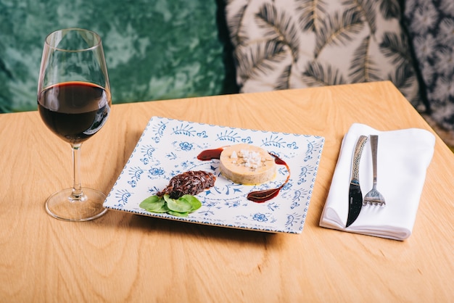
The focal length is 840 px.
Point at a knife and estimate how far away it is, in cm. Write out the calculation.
Position in the image: (355, 184)
Endpoints: (351, 224), (360, 135)
Size in the image = √((360 − 351)² + (224 − 135)²) = 89 px
Real size ≈ 10.8 cm
Distance from the camera = focal length × real size / size in the image = 840 × 10.8 / 89 = 101.9 cm
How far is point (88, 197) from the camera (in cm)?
101.2
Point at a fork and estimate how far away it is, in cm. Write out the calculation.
Position in the image: (373, 192)
Endpoints: (373, 204), (374, 135)
Size in the image = √((374 − 373)² + (204 − 135)²) = 69 px
Real size ≈ 8.4 cm
Distance from the camera = focal length × real size / size in the image = 840 × 8.4 / 69 = 102.3 cm
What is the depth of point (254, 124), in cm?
119.3
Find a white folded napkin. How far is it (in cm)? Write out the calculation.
Position in the image: (391, 181)
Endpoints: (349, 230), (417, 129)
Size in the image = √((417 − 349)² + (230 − 129)²) = 122 px
Real size ≈ 15.2 cm
Distance from the camera = focal length × real size / size in the image = 840 × 15.2 / 122 = 104.7 cm
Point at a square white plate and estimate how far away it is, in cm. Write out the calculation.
Position in the image: (225, 195)
Endpoints: (125, 167), (312, 184)
Size in the image = √((312 − 125)² + (184 − 167)²) = 188 px
Real size ≈ 23.5 cm
Distance from the camera = focal length × real size / size in the image = 840 × 23.5 / 188 = 105.0 cm
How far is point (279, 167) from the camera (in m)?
1.079
